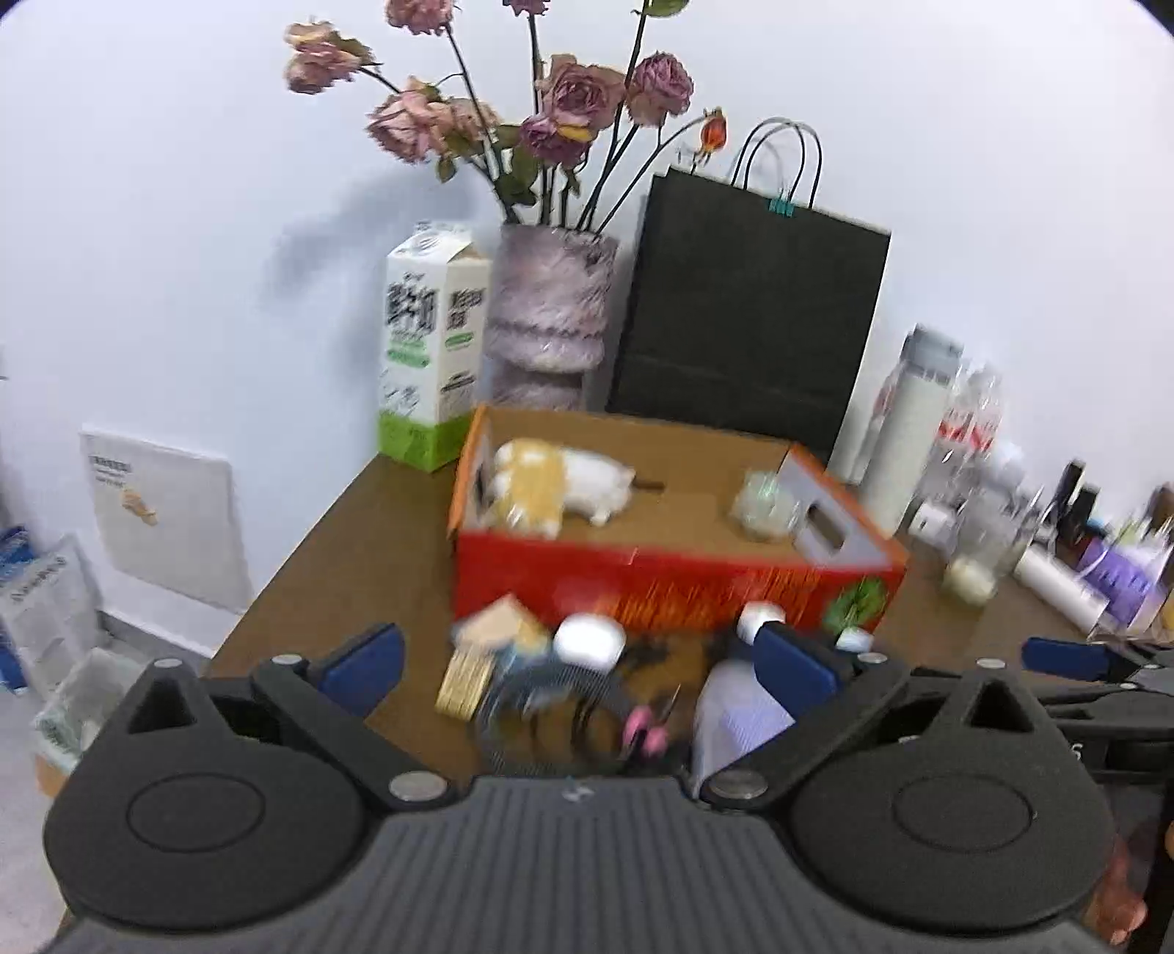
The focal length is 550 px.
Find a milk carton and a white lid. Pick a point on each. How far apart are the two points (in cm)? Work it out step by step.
Milk carton: at (438, 279), depth ≈ 43.4 cm
White lid: at (588, 641), depth ≈ 32.4 cm
Gap across the image ≈ 29.9 cm
Depth gap = 43.4 − 32.4 = 11.0 cm
Distance = √(gap across the image² + depth gap²) = √(29.9² + 11.0²) = 31.9 cm
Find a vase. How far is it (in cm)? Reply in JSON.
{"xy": [552, 276], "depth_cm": 50.5}
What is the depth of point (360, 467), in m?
0.754
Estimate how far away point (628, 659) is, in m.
0.333
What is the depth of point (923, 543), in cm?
56.9
